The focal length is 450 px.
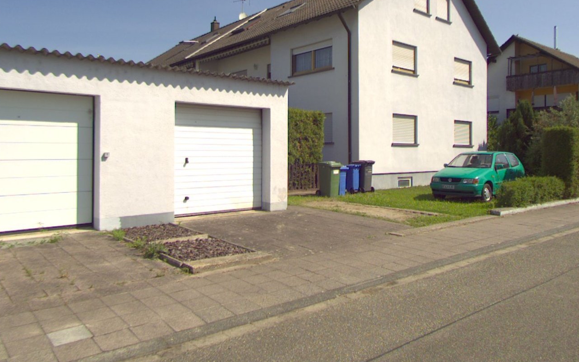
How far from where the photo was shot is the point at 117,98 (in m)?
7.77

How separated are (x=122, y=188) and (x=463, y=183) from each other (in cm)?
891

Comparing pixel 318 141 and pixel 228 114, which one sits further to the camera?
pixel 318 141

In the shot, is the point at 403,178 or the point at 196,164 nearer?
the point at 196,164

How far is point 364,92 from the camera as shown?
1636cm

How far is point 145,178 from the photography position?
8.22 m

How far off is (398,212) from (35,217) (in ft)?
24.3

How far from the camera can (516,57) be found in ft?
126

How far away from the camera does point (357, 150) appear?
1644 cm

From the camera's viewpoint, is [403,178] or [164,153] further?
[403,178]

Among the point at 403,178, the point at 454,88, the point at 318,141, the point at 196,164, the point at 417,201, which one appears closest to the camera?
the point at 196,164

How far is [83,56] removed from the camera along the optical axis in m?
7.17

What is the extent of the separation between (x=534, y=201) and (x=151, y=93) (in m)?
9.58

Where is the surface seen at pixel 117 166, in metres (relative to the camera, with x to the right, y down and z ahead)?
(-3.05, -0.24, 7.84)

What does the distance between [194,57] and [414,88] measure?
12071 mm

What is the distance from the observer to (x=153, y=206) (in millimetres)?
8352

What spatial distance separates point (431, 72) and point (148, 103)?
14.5m

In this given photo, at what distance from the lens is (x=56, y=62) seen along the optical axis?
23.2 feet

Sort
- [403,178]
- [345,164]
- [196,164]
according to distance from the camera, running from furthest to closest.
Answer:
[403,178] > [345,164] > [196,164]

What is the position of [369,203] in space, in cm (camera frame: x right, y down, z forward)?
(219, 57, 1239)

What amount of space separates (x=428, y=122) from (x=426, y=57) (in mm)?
2665

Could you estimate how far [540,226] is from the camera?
29.1 feet

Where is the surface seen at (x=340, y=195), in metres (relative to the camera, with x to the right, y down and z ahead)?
(1.55, 0.41, 13.83)
